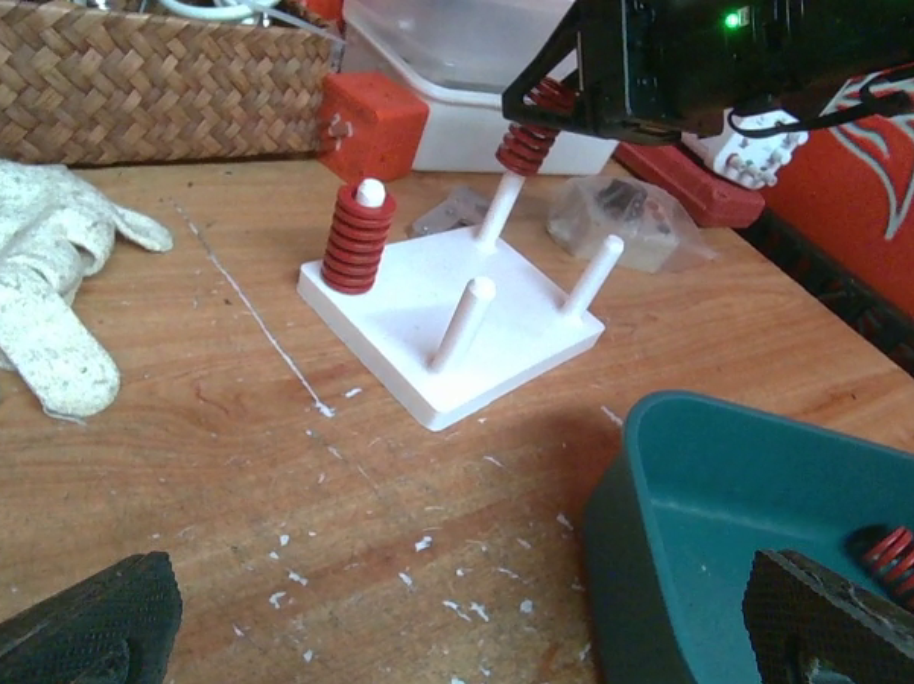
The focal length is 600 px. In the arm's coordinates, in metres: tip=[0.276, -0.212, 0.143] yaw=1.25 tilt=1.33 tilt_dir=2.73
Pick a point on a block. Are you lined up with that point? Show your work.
Block: pixel (365, 105)
Spot straight below the gripper: below the image
Error right in the image ≈ -0.049 m
Error up in the image ≈ 0.367 m
Image right, in the arm's axes = (cos(yaw), sin(yaw)) = (cos(1.25), sin(1.25)) = (0.315, 0.949)
Image up, in the arm's axes = (-sin(yaw), cos(yaw)) = (-0.949, 0.315)
Move = error right · image right + error up · image up = -0.049 · (0.315, 0.949) + 0.367 · (-0.949, 0.315) = (-0.364, 0.069) m
New position = tip + move = (0.276, -0.212) + (-0.364, 0.069) = (-0.088, -0.143) m
Length of the move = √((-0.364)² + 0.069²) = 0.370 m
Lined up (within 0.02 m)? 0.370 ≥ 0.02, so no
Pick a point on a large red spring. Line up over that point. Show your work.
Large red spring: pixel (359, 227)
Spot straight below the gripper: below the image
Error right in the image ≈ -0.031 m
Error up in the image ≈ 0.220 m
Image right, in the arm's axes = (cos(yaw), sin(yaw)) = (cos(1.25), sin(1.25)) = (0.315, 0.949)
Image up, in the arm's axes = (-sin(yaw), cos(yaw)) = (-0.949, 0.315)
Move = error right · image right + error up · image up = -0.031 · (0.315, 0.949) + 0.220 · (-0.949, 0.315) = (-0.219, 0.040) m
New position = tip + move = (0.276, -0.212) + (-0.219, 0.040) = (0.057, -0.172) m
Length of the move = √((-0.219)² + 0.040²) = 0.223 m
Already lined up (within 0.02 m)? 0.223 ≥ 0.02, so no
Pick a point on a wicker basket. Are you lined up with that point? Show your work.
Wicker basket: pixel (61, 84)
Spot straight below the gripper: below the image
Error right in the image ≈ -0.194 m
Error up in the image ≈ 0.269 m
Image right, in the arm's axes = (cos(yaw), sin(yaw)) = (cos(1.25), sin(1.25)) = (0.315, 0.949)
Image up, in the arm's axes = (-sin(yaw), cos(yaw)) = (-0.949, 0.315)
Move = error right · image right + error up · image up = -0.194 · (0.315, 0.949) + 0.269 · (-0.949, 0.315) = (-0.316, -0.099) m
New position = tip + move = (0.276, -0.212) + (-0.316, -0.099) = (-0.040, -0.311) m
Length of the move = √((-0.316)² + (-0.099)²) = 0.331 m
Lined up (within 0.02 m)? 0.331 ≥ 0.02, so no
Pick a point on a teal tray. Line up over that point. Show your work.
Teal tray: pixel (714, 482)
Spot straight below the gripper: below the image
Error right in the image ≈ 0.173 m
Error up in the image ≈ 0.144 m
Image right, in the arm's axes = (cos(yaw), sin(yaw)) = (cos(1.25), sin(1.25)) = (0.315, 0.949)
Image up, in the arm's axes = (-sin(yaw), cos(yaw)) = (-0.949, 0.315)
Move = error right · image right + error up · image up = 0.173 · (0.315, 0.949) + 0.144 · (-0.949, 0.315) = (-0.082, 0.210) m
New position = tip + move = (0.276, -0.212) + (-0.082, 0.210) = (0.194, -0.002) m
Length of the move = √((-0.082)² + 0.210²) = 0.225 m
Already lined up (within 0.02 m)? 0.225 ≥ 0.02, so no
